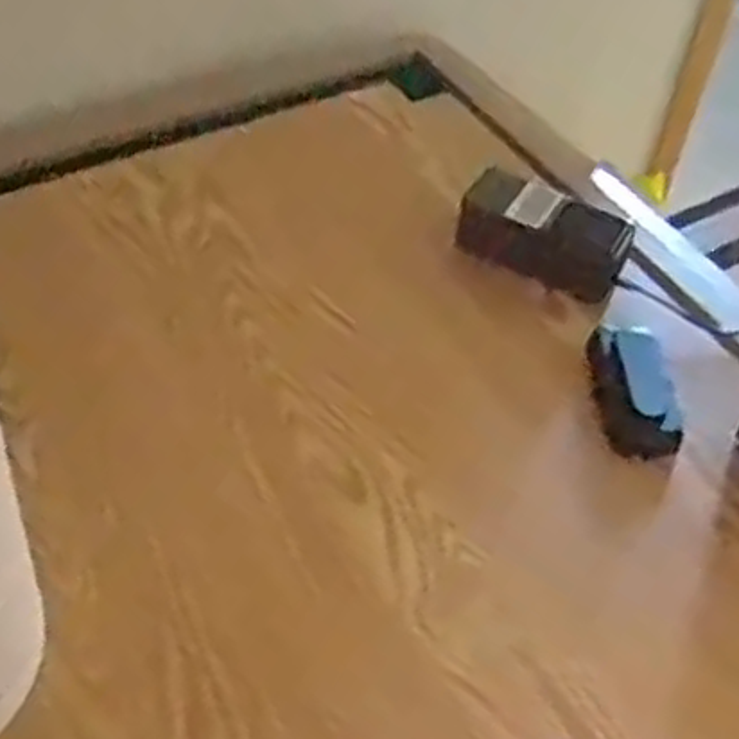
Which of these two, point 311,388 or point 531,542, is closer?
point 531,542

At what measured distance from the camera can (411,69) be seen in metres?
1.049

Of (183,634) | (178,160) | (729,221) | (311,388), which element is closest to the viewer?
(183,634)

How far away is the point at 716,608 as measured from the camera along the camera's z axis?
27.97 inches

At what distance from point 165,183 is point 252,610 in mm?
416

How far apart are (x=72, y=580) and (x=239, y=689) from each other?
0.124m

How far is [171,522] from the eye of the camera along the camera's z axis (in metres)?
0.707

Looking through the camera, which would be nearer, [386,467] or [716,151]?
[386,467]

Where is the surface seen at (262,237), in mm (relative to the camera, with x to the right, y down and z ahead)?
(-88, -109, 906)

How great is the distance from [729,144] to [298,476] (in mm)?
1782

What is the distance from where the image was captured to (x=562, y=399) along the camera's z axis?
0.792 m

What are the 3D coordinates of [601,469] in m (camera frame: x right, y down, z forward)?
(0.157, 0.067, 0.766)

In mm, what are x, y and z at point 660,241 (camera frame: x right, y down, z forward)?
(243, -108, 935)

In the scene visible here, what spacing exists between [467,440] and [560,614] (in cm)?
13.4

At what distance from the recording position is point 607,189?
98.6cm

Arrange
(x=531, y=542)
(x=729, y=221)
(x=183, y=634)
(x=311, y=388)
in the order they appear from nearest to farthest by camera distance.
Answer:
(x=183, y=634) → (x=531, y=542) → (x=311, y=388) → (x=729, y=221)

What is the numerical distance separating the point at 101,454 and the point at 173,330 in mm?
132

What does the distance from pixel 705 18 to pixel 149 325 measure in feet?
5.093

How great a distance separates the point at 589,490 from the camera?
75.5 cm

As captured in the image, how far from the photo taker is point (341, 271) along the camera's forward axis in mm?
883

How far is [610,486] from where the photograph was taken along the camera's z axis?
2.491ft

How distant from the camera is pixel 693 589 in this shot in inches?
28.26

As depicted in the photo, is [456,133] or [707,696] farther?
[456,133]
